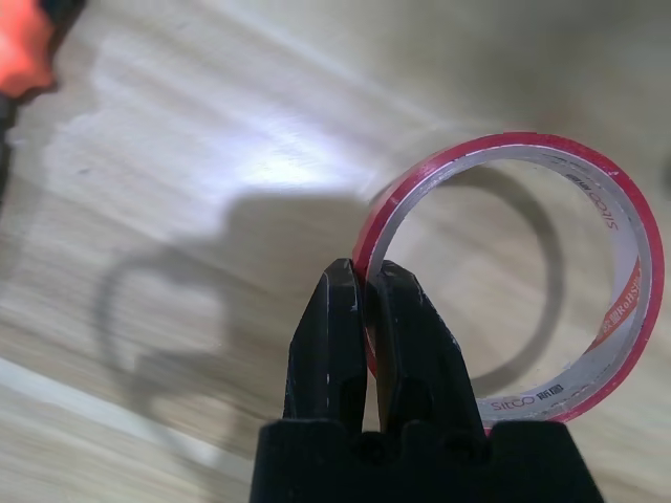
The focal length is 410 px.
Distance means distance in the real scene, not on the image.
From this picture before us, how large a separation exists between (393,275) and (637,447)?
13.7 centimetres

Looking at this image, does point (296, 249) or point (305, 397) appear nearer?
point (305, 397)

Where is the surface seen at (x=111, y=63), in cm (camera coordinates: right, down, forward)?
(-7.3, -6.3, 13.9)

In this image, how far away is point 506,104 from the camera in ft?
0.50

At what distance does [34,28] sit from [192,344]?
10.9cm

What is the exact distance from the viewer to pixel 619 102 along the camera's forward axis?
0.517 ft

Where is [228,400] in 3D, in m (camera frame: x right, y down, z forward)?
(-0.035, 0.053, 0.146)

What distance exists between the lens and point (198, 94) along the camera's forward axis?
14.2 cm

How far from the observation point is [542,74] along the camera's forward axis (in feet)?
0.51

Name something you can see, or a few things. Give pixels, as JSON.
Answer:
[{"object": "red tape ring", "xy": [613, 315]}]

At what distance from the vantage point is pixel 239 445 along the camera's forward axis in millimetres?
148

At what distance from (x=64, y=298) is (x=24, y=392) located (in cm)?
3.5

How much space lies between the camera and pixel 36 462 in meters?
0.14

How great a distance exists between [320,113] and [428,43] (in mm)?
48

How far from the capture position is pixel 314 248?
0.483ft

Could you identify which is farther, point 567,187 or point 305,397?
point 567,187

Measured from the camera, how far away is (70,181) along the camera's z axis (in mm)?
138

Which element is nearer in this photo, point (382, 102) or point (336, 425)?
point (336, 425)
